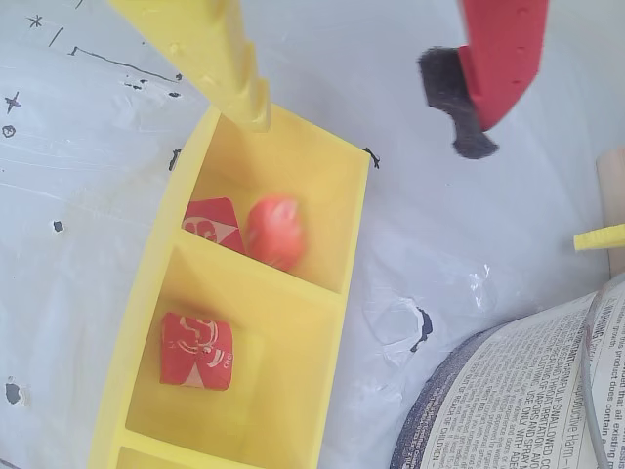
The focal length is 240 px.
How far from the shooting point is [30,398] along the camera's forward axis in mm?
109

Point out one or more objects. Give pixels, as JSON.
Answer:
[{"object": "printed page", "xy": [527, 392]}, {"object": "box", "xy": [156, 294]}, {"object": "blurred candy", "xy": [276, 230]}]
